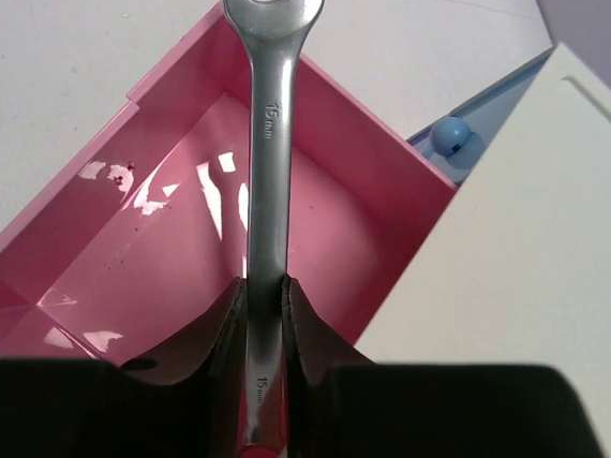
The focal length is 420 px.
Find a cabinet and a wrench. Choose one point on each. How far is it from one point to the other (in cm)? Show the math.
Cabinet: pixel (519, 224), depth ~ 16.2 cm
Wrench: pixel (267, 138), depth ~ 13.1 cm
Gap across the image ~ 10.0 cm
Depth gap = 16.2 - 13.1 = 3.1 cm
Straight-line distance = sqrt(gap across the image**2 + depth gap**2) = sqrt(10.0**2 + 3.1**2) = 10.5 cm
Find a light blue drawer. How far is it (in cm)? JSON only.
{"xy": [506, 108], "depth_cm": 17.7}
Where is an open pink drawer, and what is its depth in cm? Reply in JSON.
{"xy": [155, 247], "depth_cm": 20.9}
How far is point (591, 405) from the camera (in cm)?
16.3
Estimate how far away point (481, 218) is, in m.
0.159
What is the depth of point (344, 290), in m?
0.218
